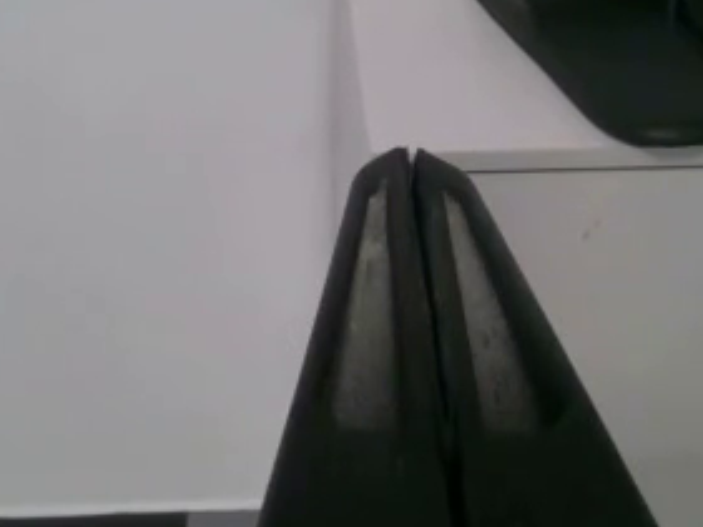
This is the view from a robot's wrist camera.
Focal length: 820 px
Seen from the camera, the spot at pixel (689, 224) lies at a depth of 33.3cm.
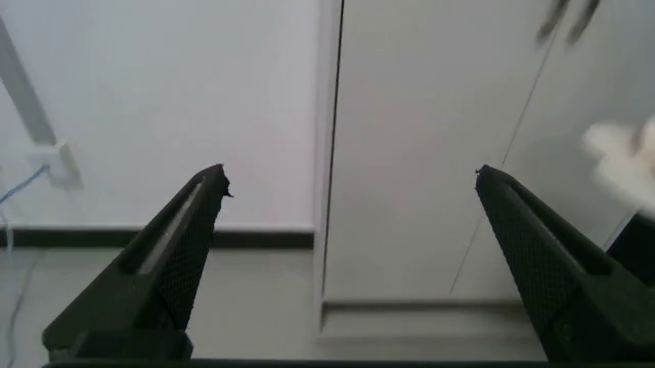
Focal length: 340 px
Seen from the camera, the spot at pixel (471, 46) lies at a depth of 36.0cm.
